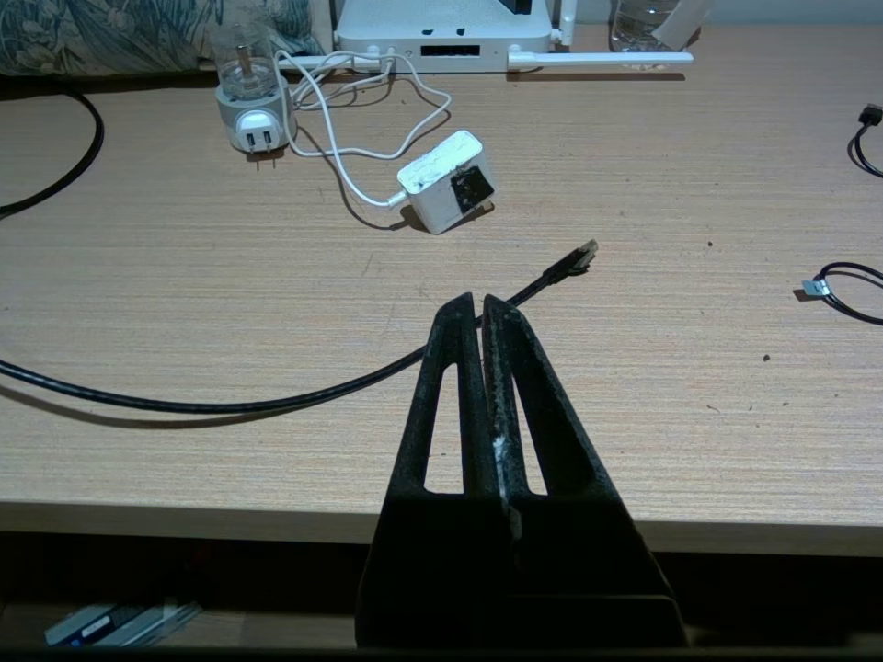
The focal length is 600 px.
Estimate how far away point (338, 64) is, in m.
0.56
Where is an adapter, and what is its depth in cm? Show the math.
Position in the image: (448, 182)
Endpoints: (413, 206), (485, 158)
Size in pixels = √((485 - 413)² + (206 - 158)²) = 87 px
True size ≈ 5.8 cm
Distance from the camera = focal length · true size / size in pixels = 600 · 5.8 / 87 = 40.0 cm
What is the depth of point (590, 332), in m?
0.36
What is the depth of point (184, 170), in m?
0.48
